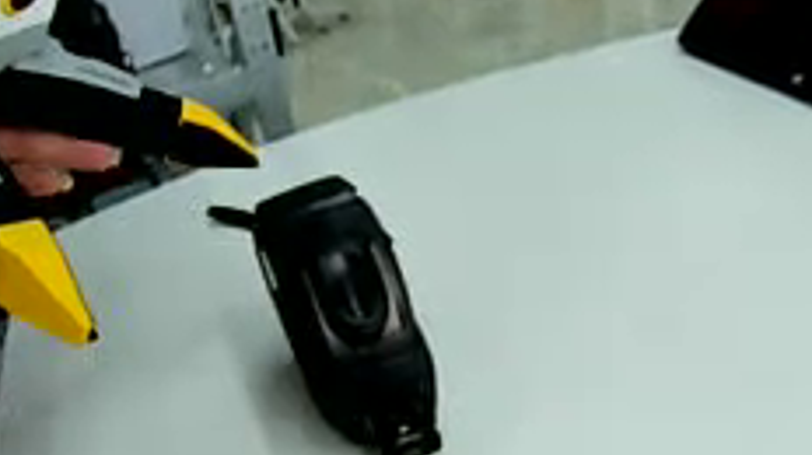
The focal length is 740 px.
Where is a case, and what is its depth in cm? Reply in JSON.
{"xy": [348, 306], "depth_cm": 25.3}
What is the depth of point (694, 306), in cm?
32.5
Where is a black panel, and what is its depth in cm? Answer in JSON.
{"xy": [803, 12], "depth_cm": 52.5}
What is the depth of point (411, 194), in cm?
44.8
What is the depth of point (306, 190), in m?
0.278
